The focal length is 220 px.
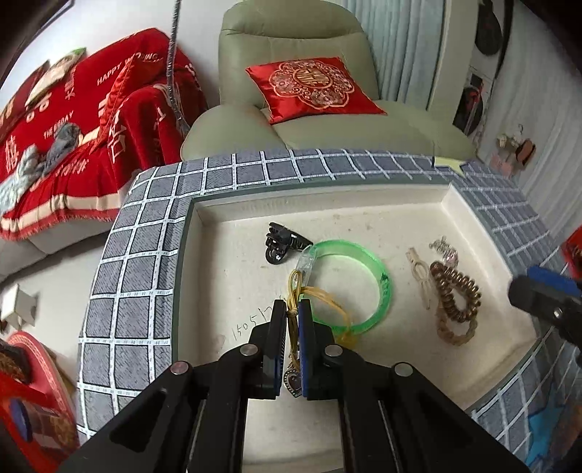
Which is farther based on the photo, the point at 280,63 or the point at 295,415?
the point at 280,63

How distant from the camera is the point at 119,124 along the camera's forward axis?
1.418 ft

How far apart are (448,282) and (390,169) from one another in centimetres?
19.3

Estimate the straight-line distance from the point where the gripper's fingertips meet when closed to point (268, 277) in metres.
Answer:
0.046

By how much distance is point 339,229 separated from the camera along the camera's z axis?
0.203 metres

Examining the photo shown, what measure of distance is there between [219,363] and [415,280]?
0.542ft

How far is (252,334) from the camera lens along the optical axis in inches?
3.72

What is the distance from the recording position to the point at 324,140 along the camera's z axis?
526 mm

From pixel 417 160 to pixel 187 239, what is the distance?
0.349 metres

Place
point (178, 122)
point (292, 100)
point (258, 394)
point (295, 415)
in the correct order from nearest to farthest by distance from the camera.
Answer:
point (258, 394)
point (295, 415)
point (178, 122)
point (292, 100)

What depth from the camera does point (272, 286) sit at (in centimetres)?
16.6

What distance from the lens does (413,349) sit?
135 millimetres

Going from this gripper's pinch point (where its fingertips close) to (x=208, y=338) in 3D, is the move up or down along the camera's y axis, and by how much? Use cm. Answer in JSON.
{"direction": "down", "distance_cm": 2.7}

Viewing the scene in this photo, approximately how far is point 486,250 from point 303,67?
0.848m

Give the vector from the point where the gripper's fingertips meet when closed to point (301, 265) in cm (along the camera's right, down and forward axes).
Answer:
(0.6, -2.3, 3.2)

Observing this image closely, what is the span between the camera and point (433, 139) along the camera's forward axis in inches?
22.39

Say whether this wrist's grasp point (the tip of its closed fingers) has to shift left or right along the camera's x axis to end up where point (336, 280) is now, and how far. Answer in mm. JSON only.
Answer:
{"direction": "right", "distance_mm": 33}

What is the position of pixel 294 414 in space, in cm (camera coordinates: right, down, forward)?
(0.0, 10.3, 11.2)

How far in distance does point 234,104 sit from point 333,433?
0.841m

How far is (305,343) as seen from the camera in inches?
3.33

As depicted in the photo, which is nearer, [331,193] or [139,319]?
[139,319]

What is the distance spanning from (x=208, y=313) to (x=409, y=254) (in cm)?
17.6

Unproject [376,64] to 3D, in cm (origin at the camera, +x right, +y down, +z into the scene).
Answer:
(44.9, -100.3, 84.8)

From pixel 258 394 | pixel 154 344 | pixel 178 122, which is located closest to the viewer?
pixel 258 394

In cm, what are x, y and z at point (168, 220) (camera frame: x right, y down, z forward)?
(-13.3, -3.0, 21.1)

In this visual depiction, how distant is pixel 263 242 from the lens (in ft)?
0.627

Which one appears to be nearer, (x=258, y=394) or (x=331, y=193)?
(x=258, y=394)
